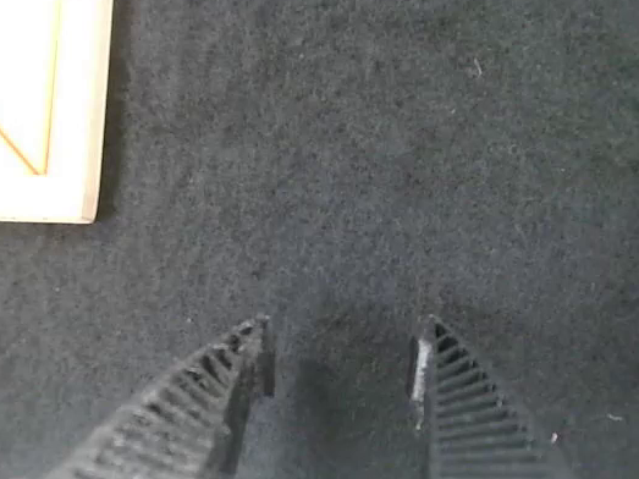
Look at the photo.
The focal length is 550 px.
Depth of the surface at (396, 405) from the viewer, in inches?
Approximately 5.1 in.
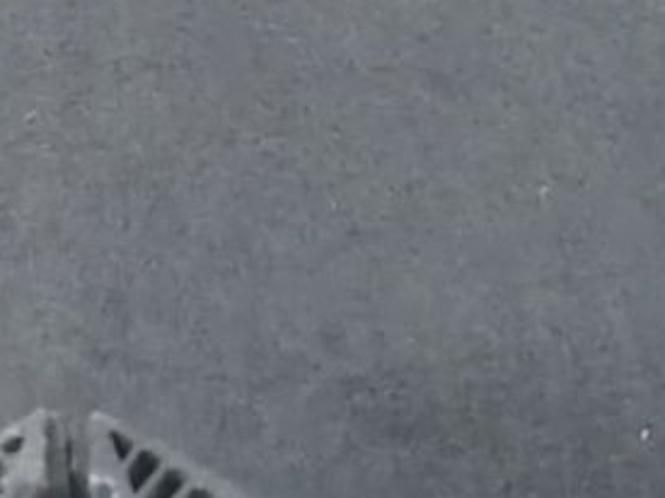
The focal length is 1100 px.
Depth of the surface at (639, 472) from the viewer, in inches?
Approximately 7.5 in.
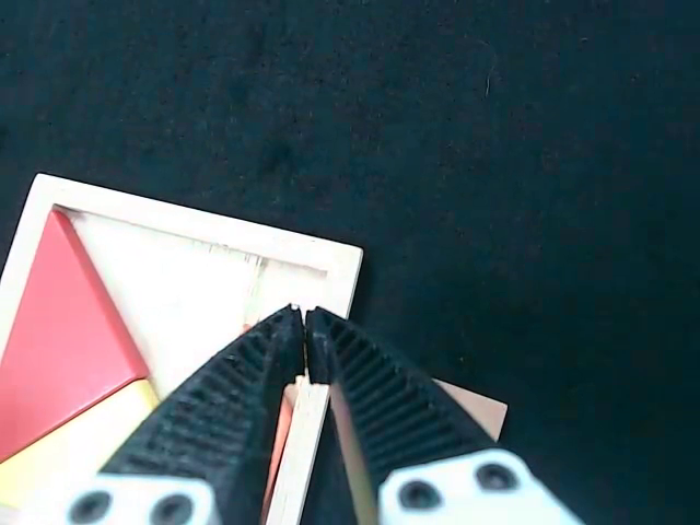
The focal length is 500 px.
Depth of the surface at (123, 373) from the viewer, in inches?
Approximately 6.5 in.
